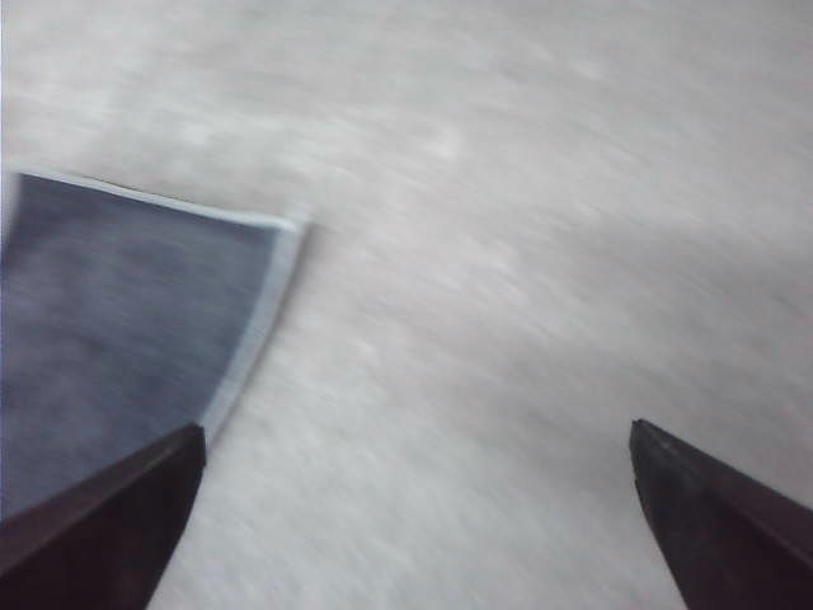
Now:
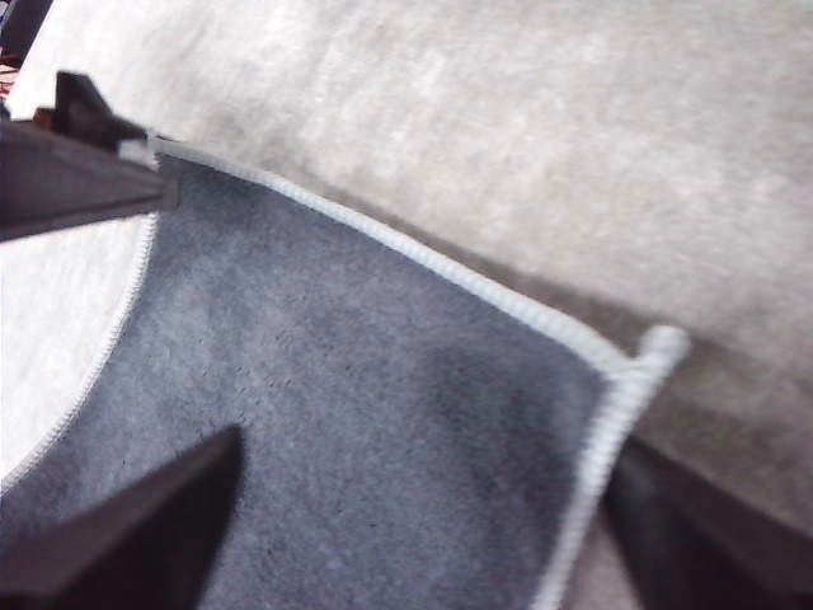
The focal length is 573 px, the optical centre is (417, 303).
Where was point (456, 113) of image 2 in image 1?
[220, 153]
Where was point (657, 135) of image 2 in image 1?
[305, 158]
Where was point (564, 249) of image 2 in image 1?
[271, 203]
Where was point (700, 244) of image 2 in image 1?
[319, 194]
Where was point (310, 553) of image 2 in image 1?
[144, 361]
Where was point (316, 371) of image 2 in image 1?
[143, 280]
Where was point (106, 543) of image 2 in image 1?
on the gripper
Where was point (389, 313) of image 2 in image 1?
[186, 244]
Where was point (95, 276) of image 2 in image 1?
out of view
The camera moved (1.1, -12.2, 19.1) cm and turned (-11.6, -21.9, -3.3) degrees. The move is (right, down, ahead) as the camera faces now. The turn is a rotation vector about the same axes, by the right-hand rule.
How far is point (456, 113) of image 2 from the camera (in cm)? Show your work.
Match in image 1: (220, 153)
Lens distortion: small
Without the rotation = (220, 153) rotated by (11.6, 21.9, 3.3) degrees = (453, 26)
Disparity in y = 26 - 113 = -87 px
Pixels from centre = 26 - 303 = -277 px
Depth = (focal length * move down - pixels from centre * move ahead) / disparity = (573 * (-12.2) - (-277) * 19.1) / (-87) = (-6990.6 - (-5290.7)) / (-87) = -1699.9 / (-87) = 19.5 cm
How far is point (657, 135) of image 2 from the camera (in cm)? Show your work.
Match in image 1: (305, 158)
Lens distortion: small
Without the rotation = (305, 158) rotated by (11.6, 21.9, 3.3) degrees = (540, 24)
Disparity in x = 540 - 657 = -117 px
Pixels from centre = 540 - 417 = 123 px
Depth = (focal length * move right - pixels from centre * move ahead) / disparity = (573 * 1.1 - 123 * 19.1) / (-117) = (630.3 - 2349.3) / (-117) = -1719 / (-117) = 14.7 cm
